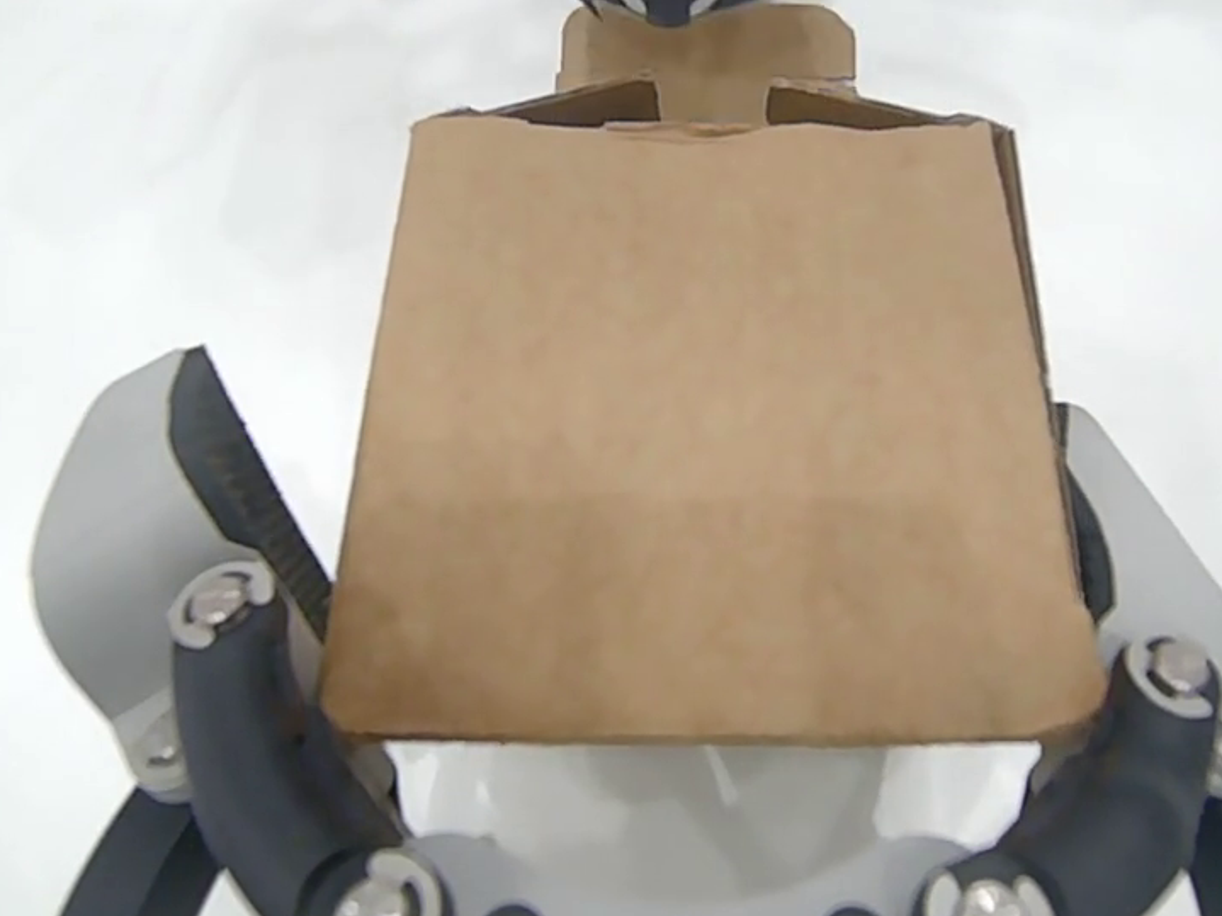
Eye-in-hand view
the cardboard near column 709, row 451 range from camera: 91 mm
the cardboard near column 709, row 451 width, estimated: 80 mm
